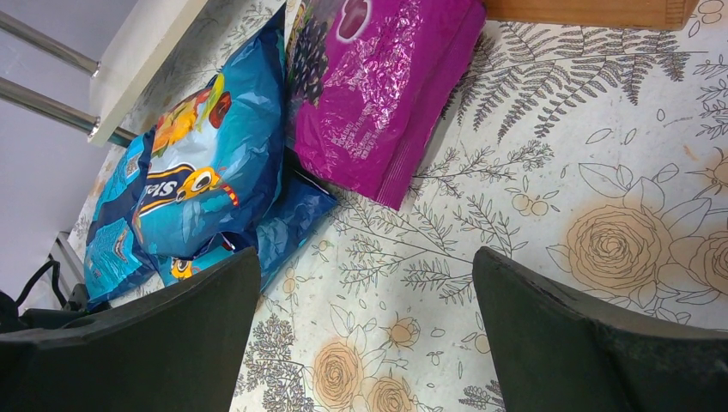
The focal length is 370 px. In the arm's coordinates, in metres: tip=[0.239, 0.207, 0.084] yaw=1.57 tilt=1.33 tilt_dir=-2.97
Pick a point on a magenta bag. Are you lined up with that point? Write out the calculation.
Magenta bag: pixel (380, 53)
Where the gripper would land, going straight down: (449, 286)
Offset right in the picture ≈ 0.001 m
Offset up in the picture ≈ 0.117 m
Picture right, in the arm's axes = (cos(yaw), sin(yaw)) = (cos(1.57), sin(1.57)) = (0.001, 1.000)
Picture up, in the arm's axes = (-sin(yaw), cos(yaw)) = (-1.000, 0.001)
Move = offset right × picture right + offset up × picture up = 0.001 × (0.001, 1.000) + 0.117 × (-1.000, 0.001) = (-0.117, 0.001) m
New position = tip + move = (0.239, 0.207) + (-0.117, 0.001) = (0.122, 0.208) m
Distance to move = √((-0.117)² + 0.001²) = 0.117 m
Lined up (within 0.02 m)? 0.117 ≥ 0.02, so no
